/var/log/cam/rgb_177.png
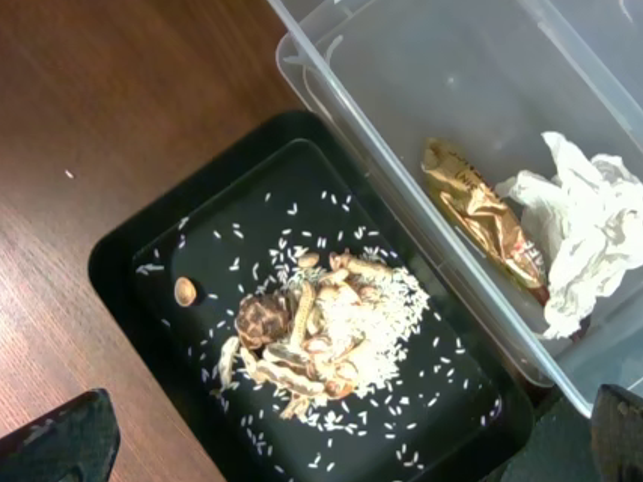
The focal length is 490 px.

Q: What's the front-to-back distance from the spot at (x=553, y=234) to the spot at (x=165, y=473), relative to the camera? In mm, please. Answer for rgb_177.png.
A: Around 53 millimeters.
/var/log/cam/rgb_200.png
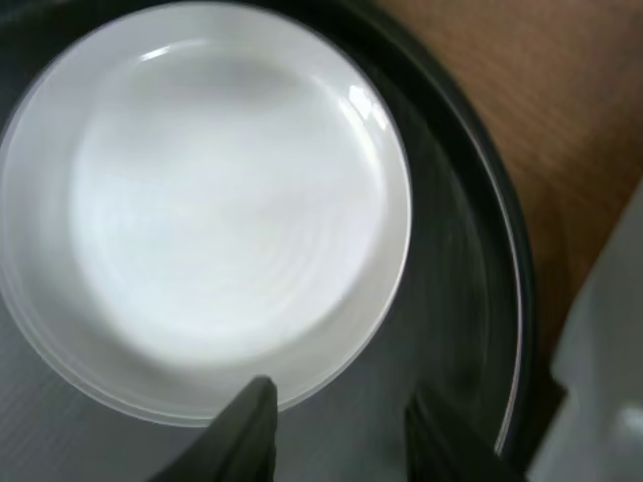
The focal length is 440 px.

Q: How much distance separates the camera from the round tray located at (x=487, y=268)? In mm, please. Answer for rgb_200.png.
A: Around 212 millimeters.
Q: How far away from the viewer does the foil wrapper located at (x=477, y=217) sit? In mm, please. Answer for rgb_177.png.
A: Around 324 millimeters.
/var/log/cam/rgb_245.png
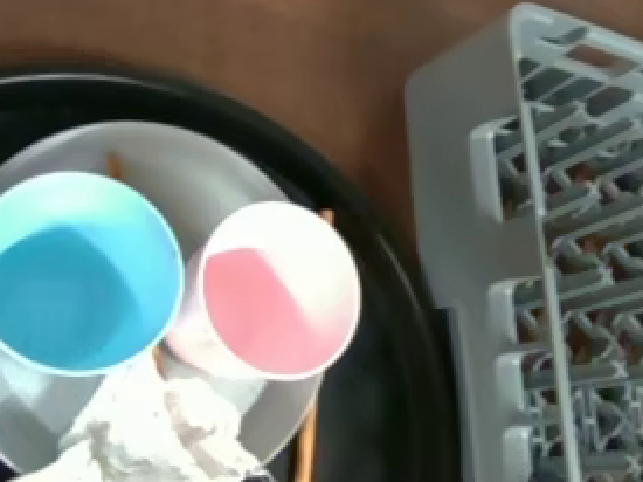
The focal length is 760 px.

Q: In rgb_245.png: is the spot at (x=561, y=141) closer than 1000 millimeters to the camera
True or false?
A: True.
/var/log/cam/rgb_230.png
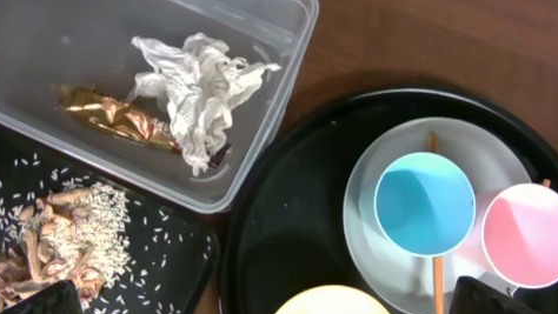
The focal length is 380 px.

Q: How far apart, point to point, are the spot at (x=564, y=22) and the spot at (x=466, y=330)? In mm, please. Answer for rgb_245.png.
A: Around 202 millimeters.
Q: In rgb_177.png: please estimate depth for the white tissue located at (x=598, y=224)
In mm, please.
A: Around 300 millimeters.
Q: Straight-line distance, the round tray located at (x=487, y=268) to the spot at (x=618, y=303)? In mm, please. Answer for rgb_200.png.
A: Around 57 millimeters.
